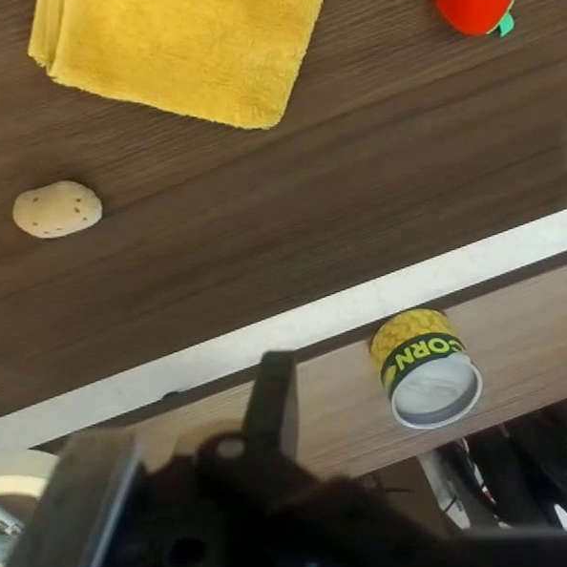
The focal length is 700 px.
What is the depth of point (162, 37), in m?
0.462
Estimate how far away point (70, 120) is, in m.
0.496
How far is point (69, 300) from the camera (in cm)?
57.8
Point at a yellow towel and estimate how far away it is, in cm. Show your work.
Pixel: (173, 31)
Edges: (31, 41), (308, 41)
Size in pixels = 308 − 31 = 277 px
True size ≈ 18.1 cm
Distance from the camera = focal length × true size / size in pixels = 700 × 18.1 / 277 = 45.7 cm
